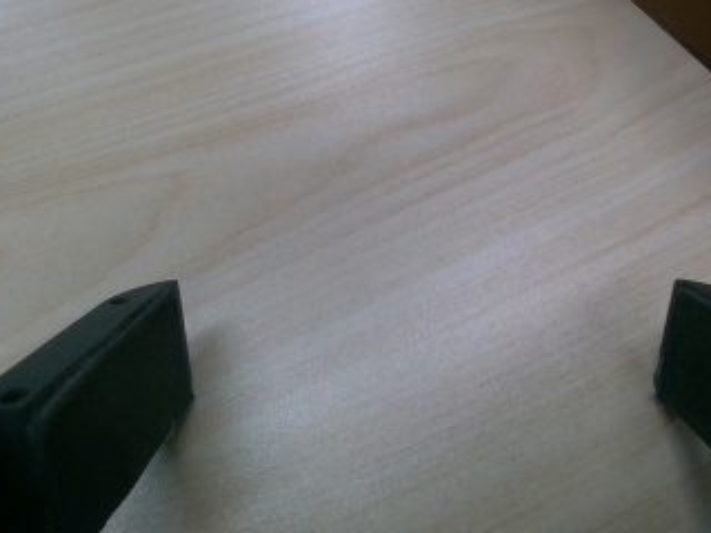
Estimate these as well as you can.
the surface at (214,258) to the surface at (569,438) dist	8.3 cm
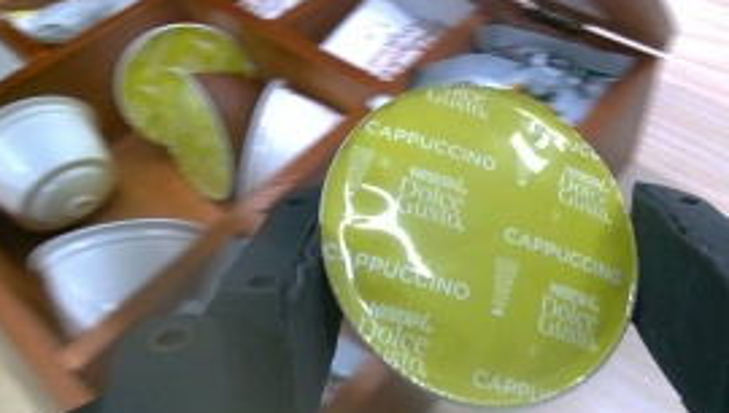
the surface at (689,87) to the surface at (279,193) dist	18.5 cm
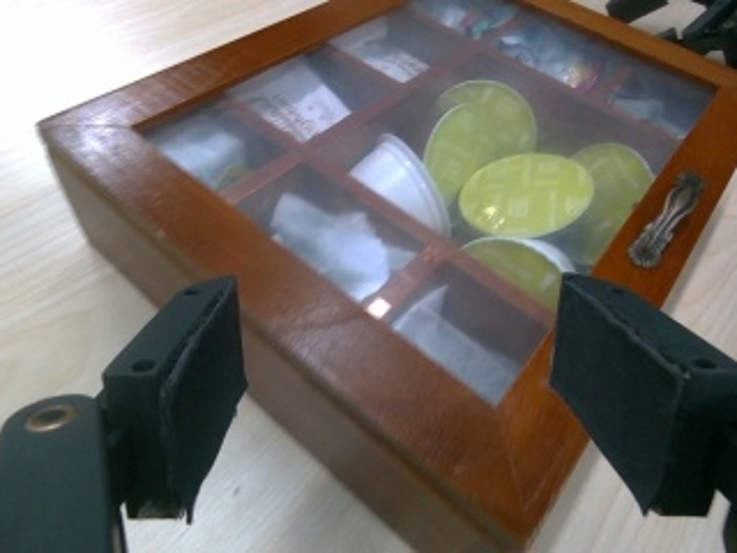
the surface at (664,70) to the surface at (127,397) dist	29.1 cm
